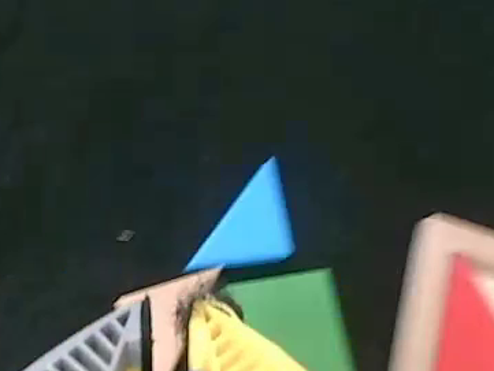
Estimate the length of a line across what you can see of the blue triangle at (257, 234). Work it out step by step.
Real size ≈ 2.5 cm
Edge pixels: (225, 210), (287, 256)
Size in pixels = sqrt((287 - 225)^2 + (256 - 210)^2) = 77 px
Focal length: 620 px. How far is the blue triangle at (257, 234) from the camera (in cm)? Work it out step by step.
Depth = focal length * real size / size in pixels = 620 * 2.5 / 77 = 20.1 cm
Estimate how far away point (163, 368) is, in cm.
18.7
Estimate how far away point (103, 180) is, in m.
0.20
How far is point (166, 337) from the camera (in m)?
0.19
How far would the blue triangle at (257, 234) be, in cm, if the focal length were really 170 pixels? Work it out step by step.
Depth = focal length * real size / size in pixels = 170 * 2.5 / 77 = 5.5 cm
